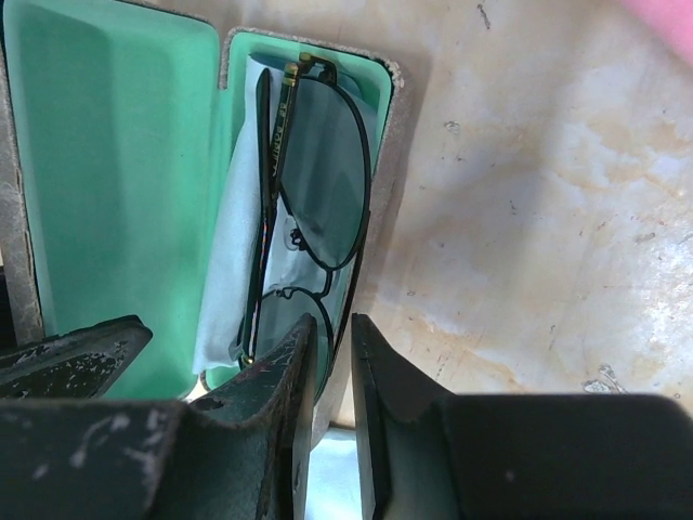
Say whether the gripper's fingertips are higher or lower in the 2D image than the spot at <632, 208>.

Lower

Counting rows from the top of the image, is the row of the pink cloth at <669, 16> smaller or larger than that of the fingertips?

Smaller

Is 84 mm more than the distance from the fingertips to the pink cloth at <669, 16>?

No

